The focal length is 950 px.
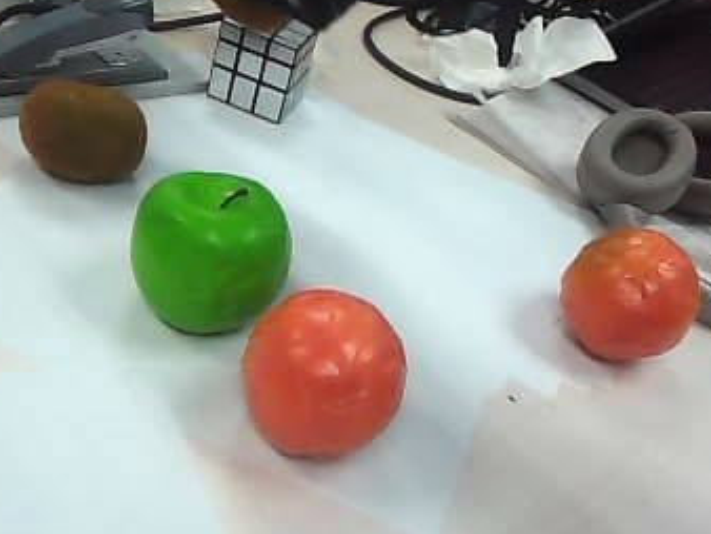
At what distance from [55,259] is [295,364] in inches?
6.83

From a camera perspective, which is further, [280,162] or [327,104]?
[327,104]

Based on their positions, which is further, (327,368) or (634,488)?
(634,488)

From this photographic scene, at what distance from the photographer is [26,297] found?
47.3cm

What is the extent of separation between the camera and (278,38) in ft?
2.195

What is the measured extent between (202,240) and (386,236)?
19.2cm

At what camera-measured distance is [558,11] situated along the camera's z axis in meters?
1.012

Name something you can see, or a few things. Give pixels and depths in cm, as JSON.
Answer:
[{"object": "grey stapler", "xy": [64, 38], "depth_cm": 62.3}]

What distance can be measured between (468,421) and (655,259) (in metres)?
0.144

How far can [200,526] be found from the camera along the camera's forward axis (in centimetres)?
39.2

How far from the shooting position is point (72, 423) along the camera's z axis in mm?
416

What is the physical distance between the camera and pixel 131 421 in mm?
427

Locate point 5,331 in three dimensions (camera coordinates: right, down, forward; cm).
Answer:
(-16.7, 3.1, 44.9)

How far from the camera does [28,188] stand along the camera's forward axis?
548 millimetres

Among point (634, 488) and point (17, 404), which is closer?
point (17, 404)

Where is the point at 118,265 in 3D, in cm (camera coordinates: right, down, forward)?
(-12.8, -0.1, 51.4)

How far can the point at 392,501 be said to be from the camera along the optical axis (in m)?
0.435

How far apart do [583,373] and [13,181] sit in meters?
0.348
